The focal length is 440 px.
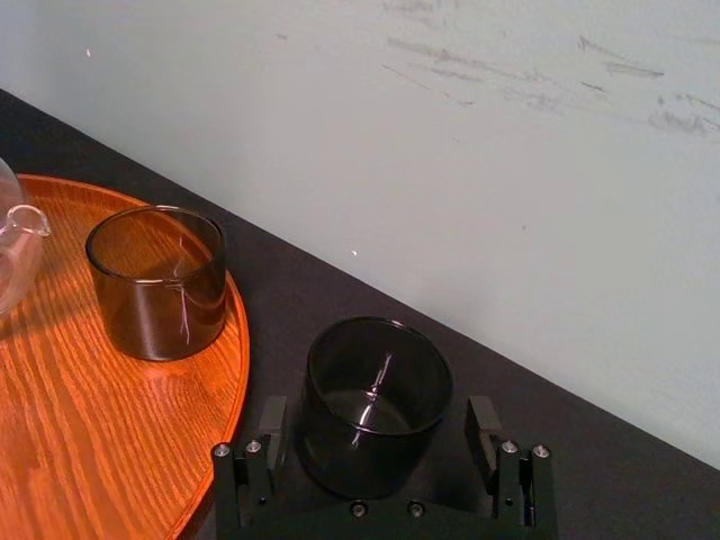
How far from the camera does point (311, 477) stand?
214 millimetres

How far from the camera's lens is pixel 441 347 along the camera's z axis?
309 millimetres

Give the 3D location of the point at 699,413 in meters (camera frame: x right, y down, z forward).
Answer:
(0.204, 0.083, 0.266)

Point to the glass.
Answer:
(377, 388)

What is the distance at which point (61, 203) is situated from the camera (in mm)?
345

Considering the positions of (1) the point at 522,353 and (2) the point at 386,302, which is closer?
(1) the point at 522,353

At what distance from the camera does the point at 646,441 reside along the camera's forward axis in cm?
27.6

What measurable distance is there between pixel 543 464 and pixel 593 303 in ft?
0.500

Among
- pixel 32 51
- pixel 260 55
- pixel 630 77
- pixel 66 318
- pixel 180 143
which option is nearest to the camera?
pixel 630 77

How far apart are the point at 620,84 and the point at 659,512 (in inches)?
8.87

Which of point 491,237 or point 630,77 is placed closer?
point 630,77

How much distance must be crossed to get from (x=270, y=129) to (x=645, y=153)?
0.806 feet

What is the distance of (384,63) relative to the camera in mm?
267

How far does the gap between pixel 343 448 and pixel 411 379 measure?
0.055m

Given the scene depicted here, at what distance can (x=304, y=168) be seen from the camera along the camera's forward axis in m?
0.334

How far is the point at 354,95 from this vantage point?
0.286m

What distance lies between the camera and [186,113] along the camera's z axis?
14.70 inches

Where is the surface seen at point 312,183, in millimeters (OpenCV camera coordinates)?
(-38, -71, 337)
